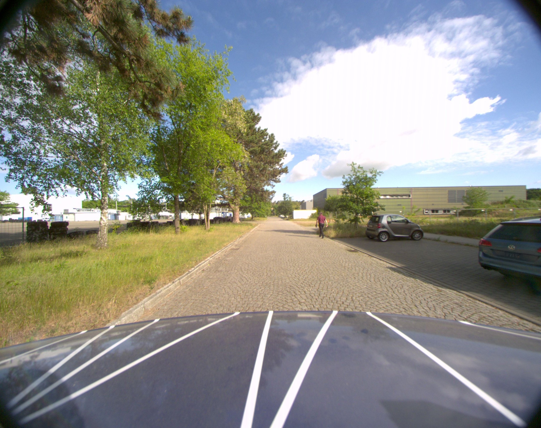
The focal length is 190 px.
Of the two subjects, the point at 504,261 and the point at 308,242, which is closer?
the point at 504,261

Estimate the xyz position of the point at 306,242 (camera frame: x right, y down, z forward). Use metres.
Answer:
(2.11, 1.58, 11.31)

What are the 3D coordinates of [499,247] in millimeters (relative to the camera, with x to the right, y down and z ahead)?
(5033, 689, 4202)

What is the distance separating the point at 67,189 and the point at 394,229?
15.0m

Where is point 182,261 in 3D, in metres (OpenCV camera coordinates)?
(-2.83, 1.45, 6.03)

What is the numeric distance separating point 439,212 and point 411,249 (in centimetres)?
7574

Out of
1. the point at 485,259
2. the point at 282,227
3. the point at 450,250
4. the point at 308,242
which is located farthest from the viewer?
the point at 282,227

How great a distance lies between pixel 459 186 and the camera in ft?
213

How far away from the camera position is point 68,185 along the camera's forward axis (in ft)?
23.9

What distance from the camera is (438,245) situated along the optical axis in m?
9.59

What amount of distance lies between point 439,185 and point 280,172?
6811 cm

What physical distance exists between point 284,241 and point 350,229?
5.83m

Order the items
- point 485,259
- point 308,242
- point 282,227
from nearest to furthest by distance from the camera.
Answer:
point 485,259
point 308,242
point 282,227

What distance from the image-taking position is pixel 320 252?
8.63m

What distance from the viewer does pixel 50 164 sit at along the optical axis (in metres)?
7.24

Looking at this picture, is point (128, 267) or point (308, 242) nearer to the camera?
point (128, 267)

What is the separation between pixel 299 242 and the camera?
11288mm

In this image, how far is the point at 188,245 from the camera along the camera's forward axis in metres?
8.96

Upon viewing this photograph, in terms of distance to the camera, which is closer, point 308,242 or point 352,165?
point 308,242

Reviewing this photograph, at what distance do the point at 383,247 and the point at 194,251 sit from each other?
901 centimetres

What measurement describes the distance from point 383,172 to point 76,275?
16396 mm

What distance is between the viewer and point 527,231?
3963 mm

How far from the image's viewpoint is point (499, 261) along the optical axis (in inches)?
166
